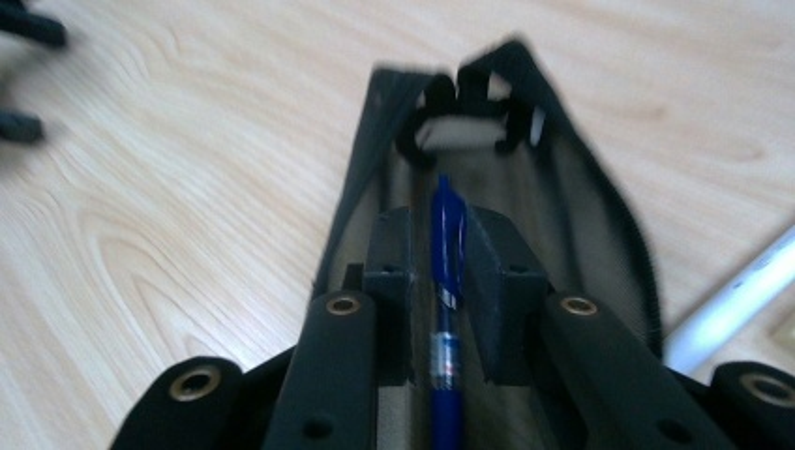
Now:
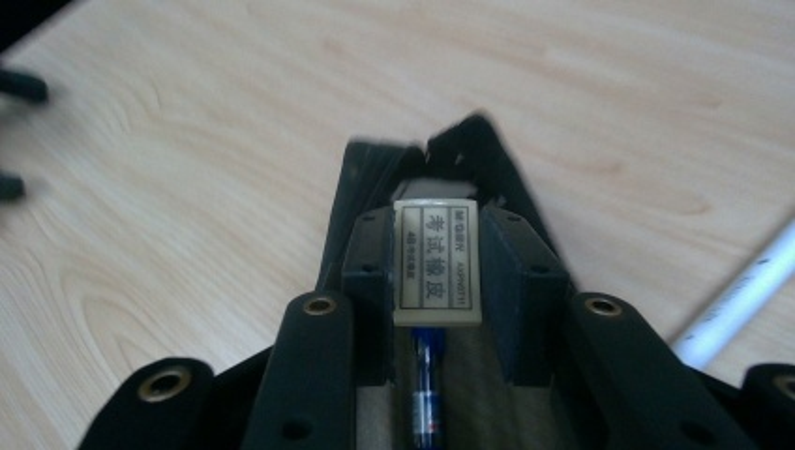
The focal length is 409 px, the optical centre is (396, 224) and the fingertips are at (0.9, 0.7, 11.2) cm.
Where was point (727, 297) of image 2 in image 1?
[781, 245]
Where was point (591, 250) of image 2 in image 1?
[629, 196]
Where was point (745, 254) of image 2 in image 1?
out of view
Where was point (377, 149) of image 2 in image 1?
[403, 76]
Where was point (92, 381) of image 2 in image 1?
[110, 318]
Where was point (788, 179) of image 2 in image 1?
out of view
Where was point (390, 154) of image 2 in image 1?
[416, 81]
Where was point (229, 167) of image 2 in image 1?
[247, 111]
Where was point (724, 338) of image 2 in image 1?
[774, 288]
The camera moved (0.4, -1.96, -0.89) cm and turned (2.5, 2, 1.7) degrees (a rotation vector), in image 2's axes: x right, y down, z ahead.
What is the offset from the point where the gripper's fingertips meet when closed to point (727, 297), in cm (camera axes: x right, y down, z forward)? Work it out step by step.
In image 1: (781, 245)
Lens distortion: small
Corrected for the turn = (781, 245) rotated by (-2.5, -2, -1.7) degrees = (757, 251)
Shift in y = 251 - 297 = -46 px
Pixels from centre = 251 - 224 = 27 px
Depth = (focal length * move down - pixels from centre * move ahead) / shift = (409 * (-1.96) - 27 * (-0.89)) / (-46) = (-801.64 - (-24.03)) / (-46) = -777.61 / (-46) = 16.9 cm
Right of the camera = (x - centre x) * depth / focal length = (727 - 396) * 16.9 / 409 = 13.7 cm
Down from the camera = (y - centre y) * depth / focal length = (297 - 224) * 16.9 / 409 = 3.0 cm
From the fingertips = (right, down, depth) - fingertips = (13.7, 3.0, 16.9) - (0.9, 0.7, 11.2) = (12.8, 2.3, 5.7) cm
Between the fingers? no
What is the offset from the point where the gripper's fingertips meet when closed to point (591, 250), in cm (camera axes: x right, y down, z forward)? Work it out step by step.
In image 1: (629, 196)
Lens distortion: small
Corrected for the turn = (629, 196) rotated by (-2.5, -2, -1.7) degrees = (609, 208)
Shift in y = 208 - 250 = -42 px
Pixels from centre = 208 - 224 = -16 px
Depth = (focal length * move down - pixels from centre * move ahead) / shift = (409 * (-1.96) - (-16) * (-0.89)) / (-42) = (-801.64 - 14.24) / (-42) = -815.88 / (-42) = 19.4 cm
Right of the camera = (x - centre x) * depth / focal length = (591 - 396) * 19.4 / 409 = 9.2 cm
Down from the camera = (y - centre y) * depth / focal length = (250 - 224) * 19.4 / 409 = 1.2 cm
From the fingertips = (right, down, depth) - fingertips = (9.2, 1.2, 19.4) - (0.9, 0.7, 11.2) = (8.3, 0.5, 8.2) cm
Between the fingers? no
